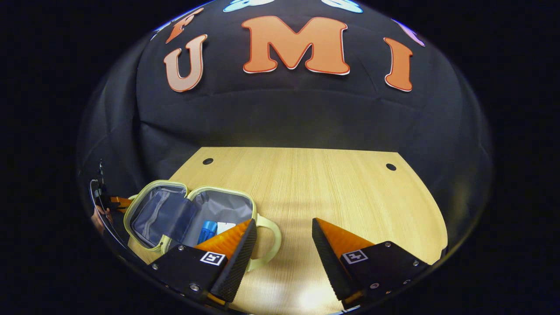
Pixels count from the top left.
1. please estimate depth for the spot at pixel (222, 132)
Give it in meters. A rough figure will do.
About 0.59 meters
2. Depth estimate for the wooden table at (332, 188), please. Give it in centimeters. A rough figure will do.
About 43 centimeters
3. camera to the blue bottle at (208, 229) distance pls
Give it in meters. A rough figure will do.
About 0.28 meters
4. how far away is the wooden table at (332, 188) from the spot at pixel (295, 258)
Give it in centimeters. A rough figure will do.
About 27 centimeters
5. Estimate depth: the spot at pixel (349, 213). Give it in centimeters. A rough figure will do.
About 34 centimeters
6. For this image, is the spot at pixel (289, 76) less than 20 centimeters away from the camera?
No
